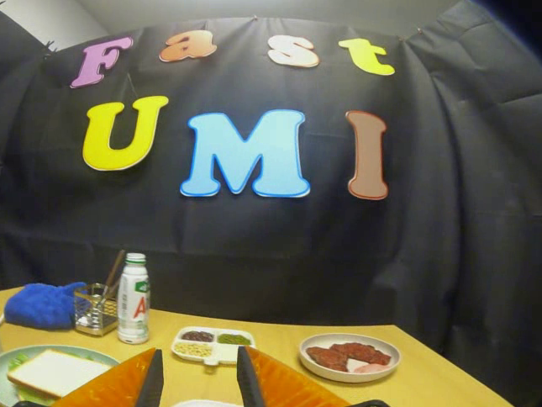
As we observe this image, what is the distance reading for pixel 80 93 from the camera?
814 mm

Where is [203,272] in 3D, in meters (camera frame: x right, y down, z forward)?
(-0.176, 0.209, 0.695)

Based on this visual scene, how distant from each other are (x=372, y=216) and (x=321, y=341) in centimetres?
41.4

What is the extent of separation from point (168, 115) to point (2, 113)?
30.66 inches

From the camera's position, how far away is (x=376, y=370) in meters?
0.369

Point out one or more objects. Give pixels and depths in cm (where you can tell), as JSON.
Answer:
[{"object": "white bottle", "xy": [134, 299], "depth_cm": 42.9}, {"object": "green plate", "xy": [3, 377], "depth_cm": 14.3}, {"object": "wooden table", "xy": [439, 399]}, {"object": "blue mitt", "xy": [42, 304], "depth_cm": 38.4}, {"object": "bread slice", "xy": [57, 371]}, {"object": "utensil holder", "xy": [96, 309], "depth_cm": 42.8}]

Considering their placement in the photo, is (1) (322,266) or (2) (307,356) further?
(1) (322,266)

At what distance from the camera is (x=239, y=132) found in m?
0.775

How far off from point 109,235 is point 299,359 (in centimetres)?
64.7

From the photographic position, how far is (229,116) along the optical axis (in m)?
0.789

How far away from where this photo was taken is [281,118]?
2.561 ft

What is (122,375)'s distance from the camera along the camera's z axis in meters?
0.085

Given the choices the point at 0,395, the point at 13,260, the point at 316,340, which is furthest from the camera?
the point at 13,260

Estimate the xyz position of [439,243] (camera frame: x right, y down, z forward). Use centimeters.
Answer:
(54.0, 11.3, 74.2)

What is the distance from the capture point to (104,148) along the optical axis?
30.11 inches

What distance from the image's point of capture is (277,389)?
0.088 meters

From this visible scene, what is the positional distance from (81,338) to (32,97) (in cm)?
116.4
